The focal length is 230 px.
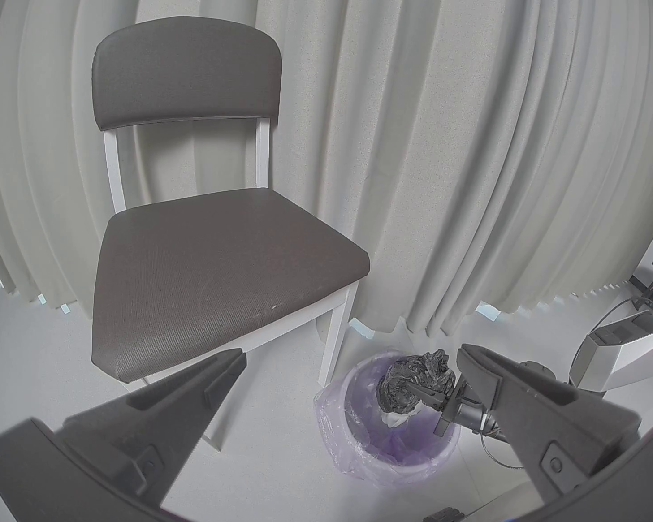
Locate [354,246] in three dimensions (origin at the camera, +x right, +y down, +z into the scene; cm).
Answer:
(4.5, -2.4, 37.6)

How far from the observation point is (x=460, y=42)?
295 millimetres

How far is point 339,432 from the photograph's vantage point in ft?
1.096

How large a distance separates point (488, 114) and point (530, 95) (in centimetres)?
11.0

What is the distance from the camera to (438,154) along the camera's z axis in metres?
0.439

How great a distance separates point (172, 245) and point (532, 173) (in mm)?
772

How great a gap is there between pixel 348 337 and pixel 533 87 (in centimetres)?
87.2

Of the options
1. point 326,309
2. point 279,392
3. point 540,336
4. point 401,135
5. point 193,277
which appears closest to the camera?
point 193,277

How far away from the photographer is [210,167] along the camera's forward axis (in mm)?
508

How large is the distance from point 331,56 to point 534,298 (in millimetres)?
1278

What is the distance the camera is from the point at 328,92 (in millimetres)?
399

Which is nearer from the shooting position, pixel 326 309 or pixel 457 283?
pixel 326 309

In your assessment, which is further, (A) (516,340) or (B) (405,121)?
(A) (516,340)

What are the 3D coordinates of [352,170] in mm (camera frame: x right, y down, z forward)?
(48, -172, 415)

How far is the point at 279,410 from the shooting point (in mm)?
538

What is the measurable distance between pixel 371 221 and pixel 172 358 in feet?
1.509

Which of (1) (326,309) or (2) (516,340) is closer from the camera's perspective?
(1) (326,309)

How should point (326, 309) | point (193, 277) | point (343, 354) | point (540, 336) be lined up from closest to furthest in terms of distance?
point (193, 277)
point (326, 309)
point (343, 354)
point (540, 336)

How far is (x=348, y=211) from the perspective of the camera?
1.494 feet

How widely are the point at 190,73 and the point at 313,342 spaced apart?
0.760m

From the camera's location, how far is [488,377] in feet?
0.222

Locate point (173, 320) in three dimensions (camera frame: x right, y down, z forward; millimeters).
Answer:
(-159, 64, 215)

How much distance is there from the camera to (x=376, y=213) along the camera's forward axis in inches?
20.82
